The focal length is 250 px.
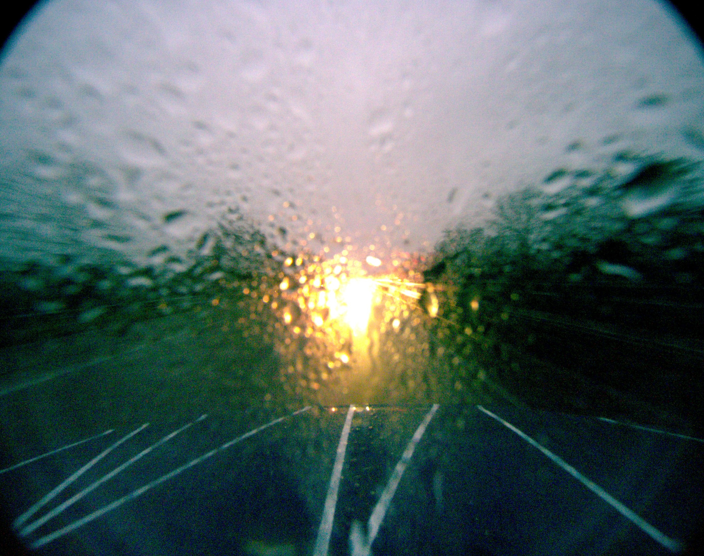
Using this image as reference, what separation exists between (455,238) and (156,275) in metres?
51.2

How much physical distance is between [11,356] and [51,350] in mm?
637

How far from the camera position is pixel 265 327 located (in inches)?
345

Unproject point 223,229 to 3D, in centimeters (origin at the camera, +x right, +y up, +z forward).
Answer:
(-1672, 665, 3195)

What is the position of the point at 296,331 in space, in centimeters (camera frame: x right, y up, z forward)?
(-183, -164, 800)

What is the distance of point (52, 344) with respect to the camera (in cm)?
740

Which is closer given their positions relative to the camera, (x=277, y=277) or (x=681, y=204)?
(x=681, y=204)

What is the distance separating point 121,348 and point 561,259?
35544 millimetres

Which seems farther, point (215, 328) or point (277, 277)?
point (277, 277)

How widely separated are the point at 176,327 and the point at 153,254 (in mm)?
40921

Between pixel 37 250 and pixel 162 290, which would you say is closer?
pixel 37 250

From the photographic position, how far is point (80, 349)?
6.59 metres

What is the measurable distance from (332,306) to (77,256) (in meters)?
13.0

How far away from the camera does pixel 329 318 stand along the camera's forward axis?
10500mm

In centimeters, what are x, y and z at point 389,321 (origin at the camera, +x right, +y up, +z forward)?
(136, -154, 931)

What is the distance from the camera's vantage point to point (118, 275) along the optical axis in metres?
31.5

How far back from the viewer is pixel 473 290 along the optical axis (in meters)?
8.77

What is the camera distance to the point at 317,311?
12.7 metres

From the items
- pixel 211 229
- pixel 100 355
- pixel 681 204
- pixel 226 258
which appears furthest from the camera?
pixel 226 258

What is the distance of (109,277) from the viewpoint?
3070 cm

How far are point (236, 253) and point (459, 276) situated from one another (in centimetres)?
3997

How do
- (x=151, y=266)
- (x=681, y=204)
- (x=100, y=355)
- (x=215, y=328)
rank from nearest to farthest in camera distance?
(x=100, y=355), (x=215, y=328), (x=681, y=204), (x=151, y=266)

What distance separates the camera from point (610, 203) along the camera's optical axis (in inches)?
829
